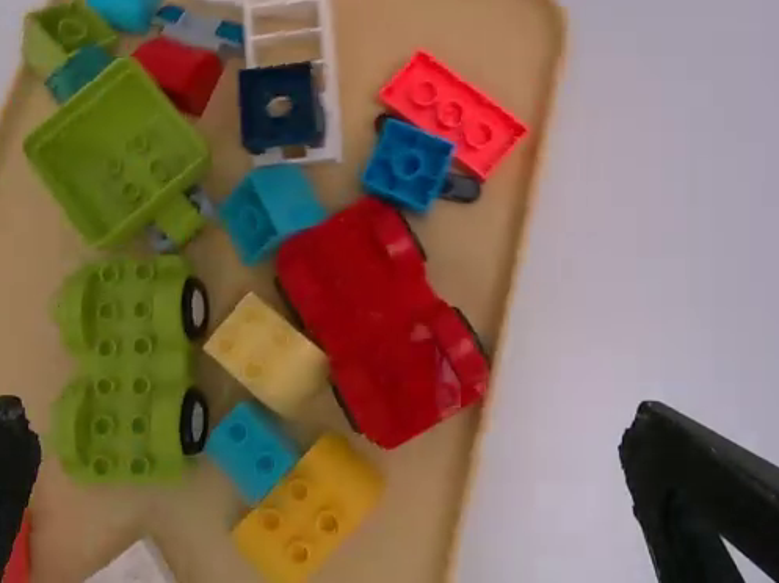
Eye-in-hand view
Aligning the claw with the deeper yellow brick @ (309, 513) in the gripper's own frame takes 0.6 centimeters left and 14.1 centimeters down.
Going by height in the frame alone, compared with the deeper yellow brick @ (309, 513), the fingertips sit higher.
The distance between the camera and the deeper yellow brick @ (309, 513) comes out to 24.1 centimeters.
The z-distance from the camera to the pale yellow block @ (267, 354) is 25.4 centimeters.
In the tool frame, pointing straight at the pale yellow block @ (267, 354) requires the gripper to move down.
